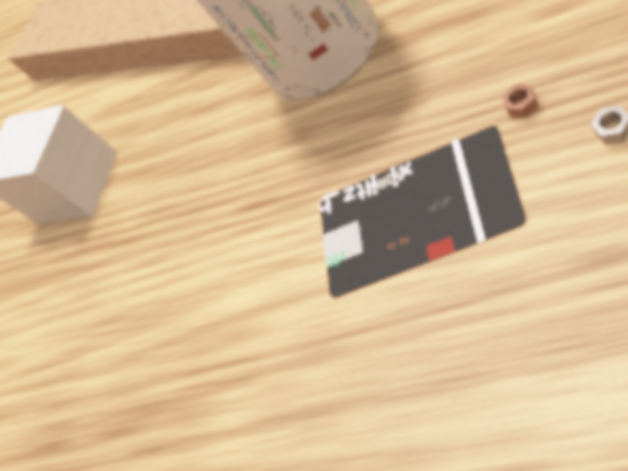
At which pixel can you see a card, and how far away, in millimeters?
(419, 212), 332 millimeters

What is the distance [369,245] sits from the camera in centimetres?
33.6

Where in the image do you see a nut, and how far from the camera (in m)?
[610, 118], 0.304 m

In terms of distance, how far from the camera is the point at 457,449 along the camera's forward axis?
0.895 feet

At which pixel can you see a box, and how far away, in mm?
[132,1], 497 mm

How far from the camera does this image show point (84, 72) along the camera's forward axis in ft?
1.718

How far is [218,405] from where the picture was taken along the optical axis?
335 millimetres

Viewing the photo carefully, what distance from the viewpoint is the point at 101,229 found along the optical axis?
435 mm

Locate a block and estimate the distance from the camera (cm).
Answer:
[49,166], 42.3 cm
